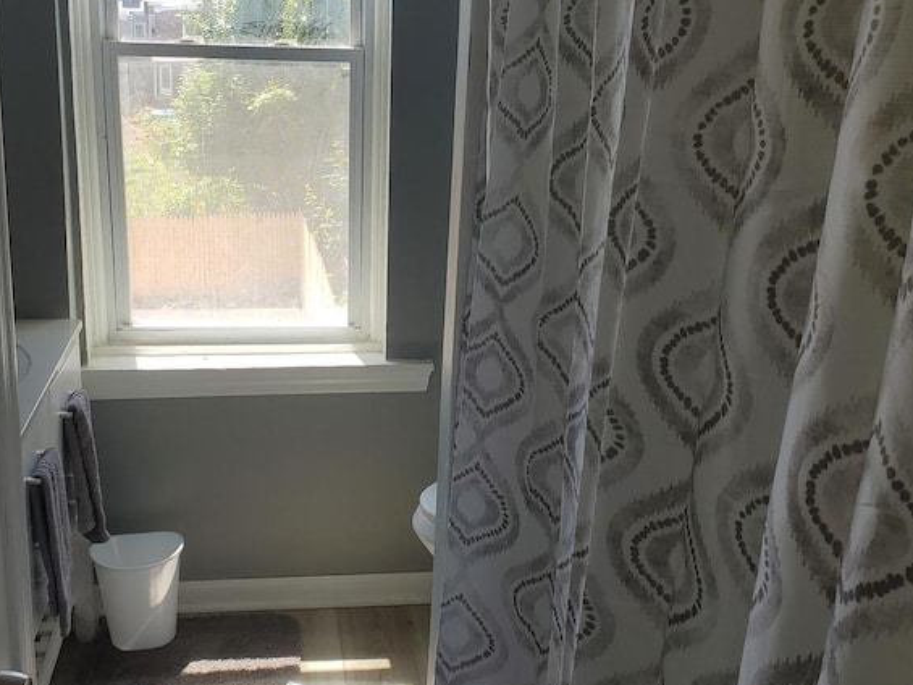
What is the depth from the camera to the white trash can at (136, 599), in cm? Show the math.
Edges: (134, 533), (134, 652)
Actual span across the line of sight ~ 30.7 cm
Apparent span = 652 - 533 = 119 px
Focal length ~ 1030 px
Distance from the camera = focal length * actual span / apparent span = 1030 * 30.7 / 119 = 265.7 cm
